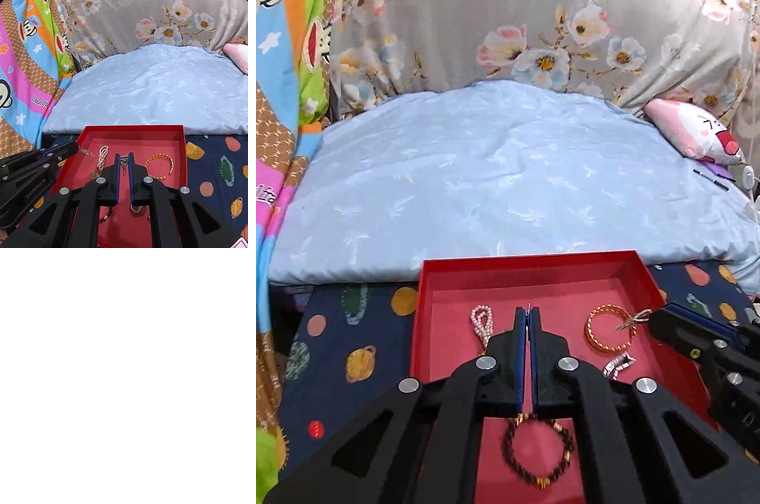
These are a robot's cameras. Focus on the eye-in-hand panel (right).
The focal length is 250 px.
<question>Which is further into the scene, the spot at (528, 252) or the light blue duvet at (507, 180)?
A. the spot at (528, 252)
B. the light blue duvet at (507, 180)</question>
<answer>B.</answer>
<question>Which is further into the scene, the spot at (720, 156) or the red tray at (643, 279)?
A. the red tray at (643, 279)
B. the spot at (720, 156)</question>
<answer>B.</answer>
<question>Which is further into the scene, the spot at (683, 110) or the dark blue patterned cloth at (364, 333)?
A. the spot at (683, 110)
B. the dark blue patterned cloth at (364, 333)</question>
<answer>A.</answer>
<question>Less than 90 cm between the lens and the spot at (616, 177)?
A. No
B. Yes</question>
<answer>B.</answer>
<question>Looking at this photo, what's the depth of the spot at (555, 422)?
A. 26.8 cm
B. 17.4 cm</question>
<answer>B.</answer>
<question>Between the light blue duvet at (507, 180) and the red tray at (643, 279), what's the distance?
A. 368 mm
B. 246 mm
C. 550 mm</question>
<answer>B.</answer>
